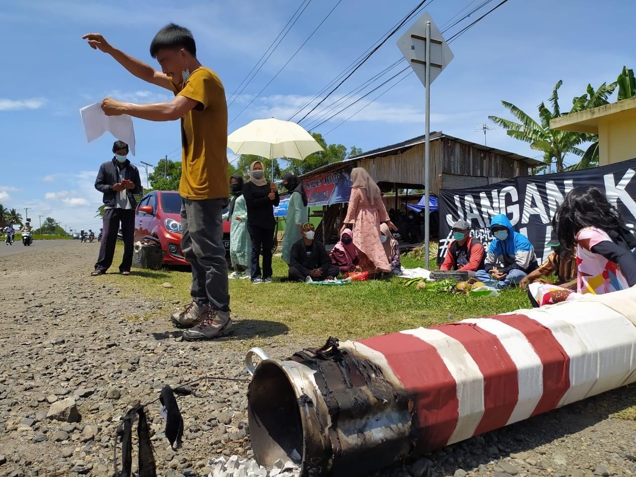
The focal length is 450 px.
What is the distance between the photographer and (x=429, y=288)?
19.2 ft

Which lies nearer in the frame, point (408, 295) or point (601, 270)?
point (601, 270)

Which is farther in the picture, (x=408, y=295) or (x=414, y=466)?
(x=408, y=295)

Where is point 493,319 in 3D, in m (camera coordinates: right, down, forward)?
(0.84, 0.39, 2.17)

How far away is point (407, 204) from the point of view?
67.5 feet

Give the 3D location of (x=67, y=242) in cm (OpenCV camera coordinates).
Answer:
(-2254, 34, 4084)

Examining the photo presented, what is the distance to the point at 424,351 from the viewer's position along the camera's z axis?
1.80 meters

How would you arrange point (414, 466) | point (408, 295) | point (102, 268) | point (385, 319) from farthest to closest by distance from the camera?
point (102, 268)
point (408, 295)
point (385, 319)
point (414, 466)

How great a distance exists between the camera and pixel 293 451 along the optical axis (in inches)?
71.6

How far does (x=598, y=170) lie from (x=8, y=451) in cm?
721

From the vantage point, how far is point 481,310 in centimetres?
454

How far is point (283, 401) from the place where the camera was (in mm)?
1974

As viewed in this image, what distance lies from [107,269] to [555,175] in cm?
731

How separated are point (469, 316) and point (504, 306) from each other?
0.62m

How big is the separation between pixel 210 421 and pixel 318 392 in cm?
80

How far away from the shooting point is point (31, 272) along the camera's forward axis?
8211 mm

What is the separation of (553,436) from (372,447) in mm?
988

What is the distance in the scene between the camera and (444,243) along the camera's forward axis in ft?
29.3

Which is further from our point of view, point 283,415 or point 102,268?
point 102,268

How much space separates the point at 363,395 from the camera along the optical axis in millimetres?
1542

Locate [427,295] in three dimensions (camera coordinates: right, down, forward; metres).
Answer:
(1.31, 0.68, 5.43)

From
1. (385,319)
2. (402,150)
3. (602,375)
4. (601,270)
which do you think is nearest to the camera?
(602,375)

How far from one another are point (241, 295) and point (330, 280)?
189 cm
